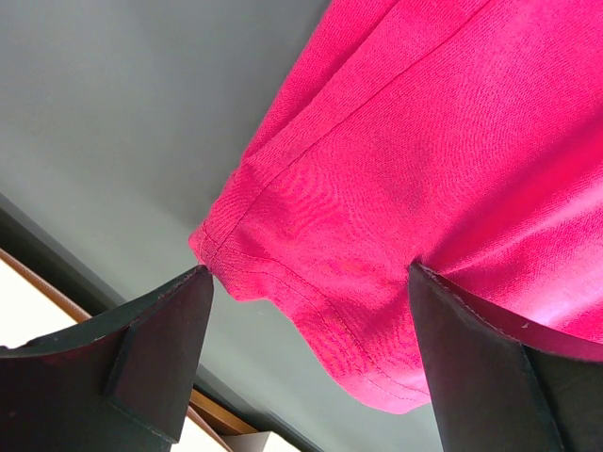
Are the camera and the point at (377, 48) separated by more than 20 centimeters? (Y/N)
N.
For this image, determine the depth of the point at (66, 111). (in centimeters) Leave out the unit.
14
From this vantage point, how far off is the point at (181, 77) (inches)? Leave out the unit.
5
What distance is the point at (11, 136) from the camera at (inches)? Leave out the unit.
6
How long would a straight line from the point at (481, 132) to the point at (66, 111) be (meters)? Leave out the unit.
0.15
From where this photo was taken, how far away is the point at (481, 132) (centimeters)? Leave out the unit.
10
